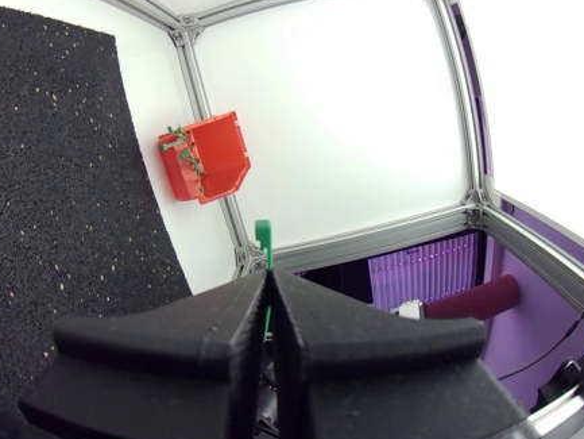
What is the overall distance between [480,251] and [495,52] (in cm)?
268.6

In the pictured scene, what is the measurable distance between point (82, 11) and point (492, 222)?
1058 millimetres

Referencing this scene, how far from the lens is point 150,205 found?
1.458 ft

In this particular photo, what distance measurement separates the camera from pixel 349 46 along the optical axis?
719 millimetres

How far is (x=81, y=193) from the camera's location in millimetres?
288

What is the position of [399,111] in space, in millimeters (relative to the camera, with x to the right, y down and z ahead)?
(306, -293, 778)

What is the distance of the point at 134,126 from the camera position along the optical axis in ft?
1.467

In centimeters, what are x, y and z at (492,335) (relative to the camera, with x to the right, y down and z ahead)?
(223.7, 132.3, 268.9)

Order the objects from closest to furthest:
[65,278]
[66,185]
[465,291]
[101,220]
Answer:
[65,278] < [66,185] < [101,220] < [465,291]

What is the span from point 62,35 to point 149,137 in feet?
0.847

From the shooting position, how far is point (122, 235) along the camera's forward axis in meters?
0.355

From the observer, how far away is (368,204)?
877 millimetres

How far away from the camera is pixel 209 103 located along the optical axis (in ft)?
2.561

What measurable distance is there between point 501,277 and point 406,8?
2.643 meters

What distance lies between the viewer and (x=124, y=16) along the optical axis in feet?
1.408

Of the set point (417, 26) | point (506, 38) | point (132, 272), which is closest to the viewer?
point (132, 272)

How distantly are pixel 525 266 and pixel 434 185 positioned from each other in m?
2.087

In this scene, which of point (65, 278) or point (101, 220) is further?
point (101, 220)

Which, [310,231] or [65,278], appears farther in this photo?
[310,231]

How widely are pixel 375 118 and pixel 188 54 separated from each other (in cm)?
54.1

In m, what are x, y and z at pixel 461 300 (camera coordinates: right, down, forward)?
(1.473, 0.721, 2.298)

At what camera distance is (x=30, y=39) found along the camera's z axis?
0.196 meters
